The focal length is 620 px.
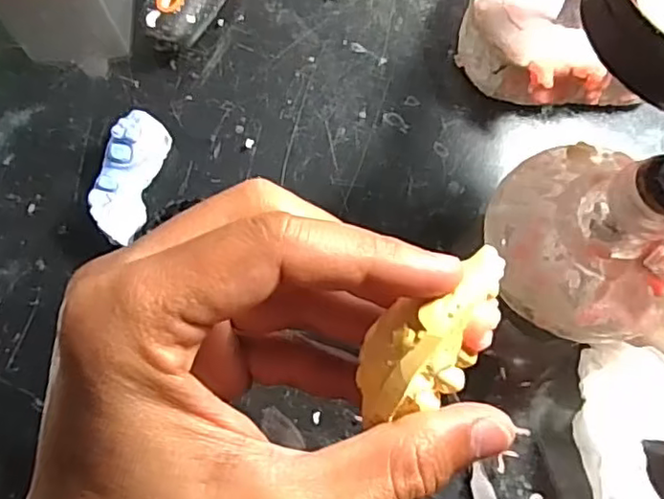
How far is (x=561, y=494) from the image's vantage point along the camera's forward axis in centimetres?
27.7

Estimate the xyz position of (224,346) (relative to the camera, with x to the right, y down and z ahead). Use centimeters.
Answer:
(-3.2, 2.8, 18.1)

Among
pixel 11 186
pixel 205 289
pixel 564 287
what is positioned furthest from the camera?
pixel 11 186

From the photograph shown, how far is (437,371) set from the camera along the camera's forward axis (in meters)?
0.160

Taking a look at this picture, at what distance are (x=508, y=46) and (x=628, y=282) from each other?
115mm

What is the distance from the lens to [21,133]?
0.962ft

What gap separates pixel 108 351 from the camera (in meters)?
0.135

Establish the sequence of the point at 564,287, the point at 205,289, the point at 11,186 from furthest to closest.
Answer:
the point at 11,186 → the point at 564,287 → the point at 205,289

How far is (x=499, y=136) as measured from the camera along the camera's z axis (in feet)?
0.981

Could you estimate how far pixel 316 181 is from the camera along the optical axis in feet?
0.954

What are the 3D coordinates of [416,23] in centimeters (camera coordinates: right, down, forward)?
(4.3, -11.7, 31.5)

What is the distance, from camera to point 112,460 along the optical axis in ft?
0.456

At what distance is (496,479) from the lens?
261 mm

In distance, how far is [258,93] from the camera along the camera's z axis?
0.303 metres

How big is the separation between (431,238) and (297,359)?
11.7 centimetres

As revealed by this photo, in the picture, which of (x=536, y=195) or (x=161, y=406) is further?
(x=536, y=195)

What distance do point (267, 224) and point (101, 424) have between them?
58 millimetres

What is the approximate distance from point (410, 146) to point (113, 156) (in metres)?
0.138

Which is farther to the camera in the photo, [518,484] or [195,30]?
[195,30]

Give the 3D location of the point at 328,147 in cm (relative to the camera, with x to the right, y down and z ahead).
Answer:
(-0.2, -5.0, 29.6)

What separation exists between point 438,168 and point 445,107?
32 millimetres

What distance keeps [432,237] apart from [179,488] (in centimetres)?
17.5

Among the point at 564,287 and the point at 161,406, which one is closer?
the point at 161,406
